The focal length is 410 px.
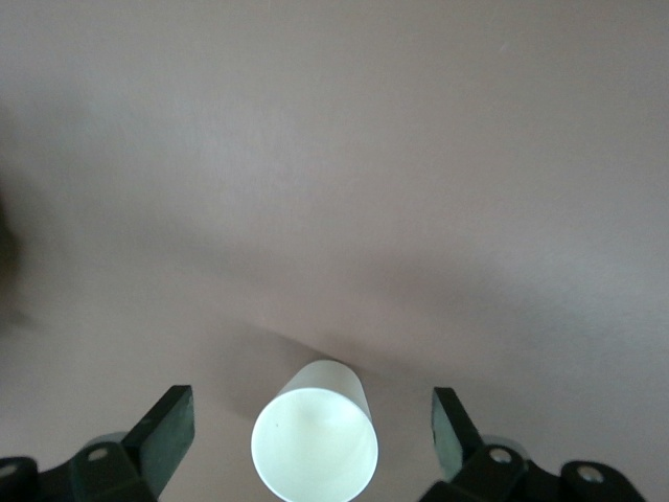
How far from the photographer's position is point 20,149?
32.0 cm

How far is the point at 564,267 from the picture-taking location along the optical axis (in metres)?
0.305

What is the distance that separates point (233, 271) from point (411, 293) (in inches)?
5.52

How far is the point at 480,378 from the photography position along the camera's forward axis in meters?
0.317

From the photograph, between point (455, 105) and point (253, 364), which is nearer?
point (455, 105)

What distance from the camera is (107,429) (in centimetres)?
33.9

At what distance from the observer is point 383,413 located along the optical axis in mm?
324

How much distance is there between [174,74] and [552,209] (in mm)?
304

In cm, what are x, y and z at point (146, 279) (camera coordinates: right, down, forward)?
(-15.4, 1.9, 32.4)

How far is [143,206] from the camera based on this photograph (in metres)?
0.319

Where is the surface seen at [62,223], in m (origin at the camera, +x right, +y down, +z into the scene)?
(-0.222, -0.026, 0.324)

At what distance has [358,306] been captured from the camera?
317 mm

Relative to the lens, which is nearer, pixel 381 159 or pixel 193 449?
pixel 381 159

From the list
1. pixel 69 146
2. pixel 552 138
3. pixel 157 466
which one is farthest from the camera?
pixel 69 146

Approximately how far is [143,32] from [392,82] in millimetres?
193

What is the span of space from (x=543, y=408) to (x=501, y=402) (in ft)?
0.108

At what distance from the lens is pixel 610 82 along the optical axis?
29.1 cm
